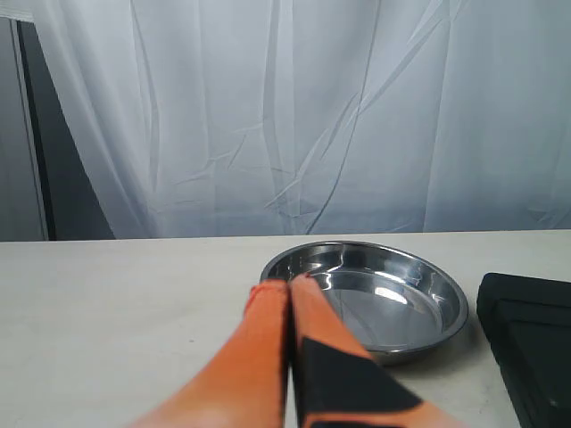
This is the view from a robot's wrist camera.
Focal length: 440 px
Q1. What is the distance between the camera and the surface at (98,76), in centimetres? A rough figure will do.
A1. 63

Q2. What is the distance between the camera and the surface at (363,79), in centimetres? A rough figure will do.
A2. 65

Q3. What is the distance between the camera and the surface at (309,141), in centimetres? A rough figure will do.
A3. 68

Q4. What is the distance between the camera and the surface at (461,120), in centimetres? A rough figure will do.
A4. 69

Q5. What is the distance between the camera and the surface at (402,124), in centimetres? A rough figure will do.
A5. 68

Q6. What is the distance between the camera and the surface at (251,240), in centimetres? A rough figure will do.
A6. 64

